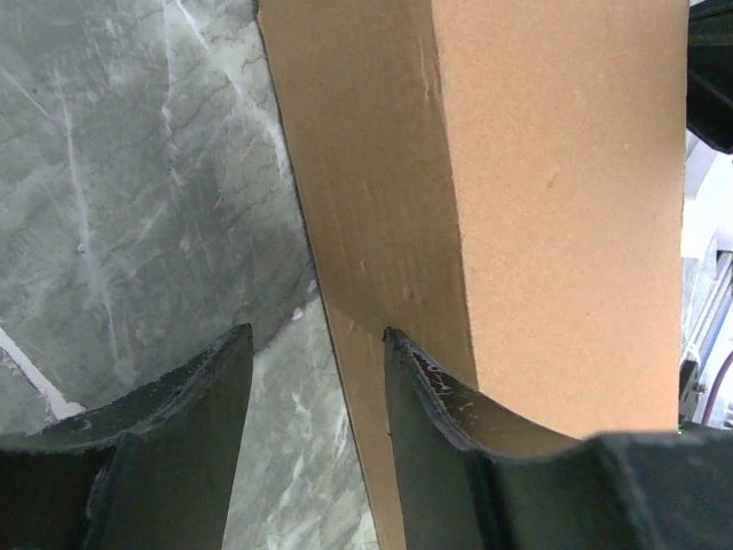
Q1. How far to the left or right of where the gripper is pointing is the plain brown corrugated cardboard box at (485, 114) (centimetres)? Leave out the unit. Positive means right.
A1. 4.2

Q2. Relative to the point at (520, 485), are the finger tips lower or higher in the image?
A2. Higher

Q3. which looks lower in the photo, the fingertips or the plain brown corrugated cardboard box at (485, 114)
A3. The fingertips

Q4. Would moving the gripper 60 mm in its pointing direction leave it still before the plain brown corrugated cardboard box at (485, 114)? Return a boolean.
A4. False

